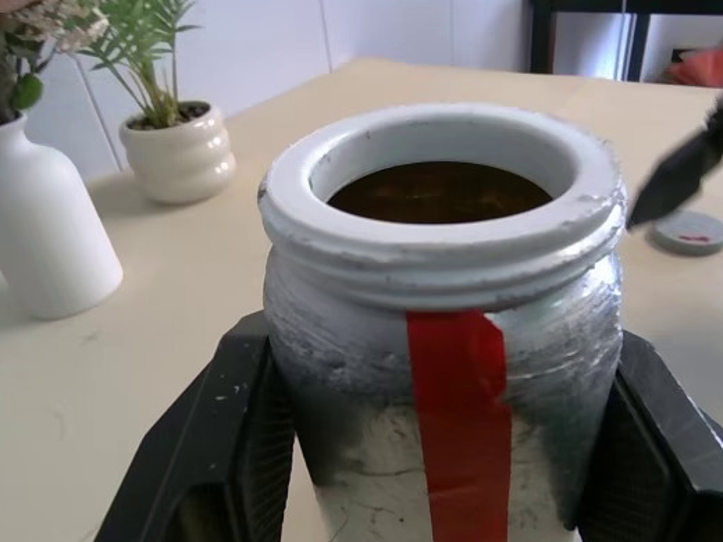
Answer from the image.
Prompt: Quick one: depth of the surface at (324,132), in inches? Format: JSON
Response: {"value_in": 3.0}

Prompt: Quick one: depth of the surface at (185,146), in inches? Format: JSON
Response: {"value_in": 20.7}

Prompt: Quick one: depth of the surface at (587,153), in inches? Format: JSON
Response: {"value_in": 2.6}

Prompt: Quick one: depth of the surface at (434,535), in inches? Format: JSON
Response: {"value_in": 2.8}

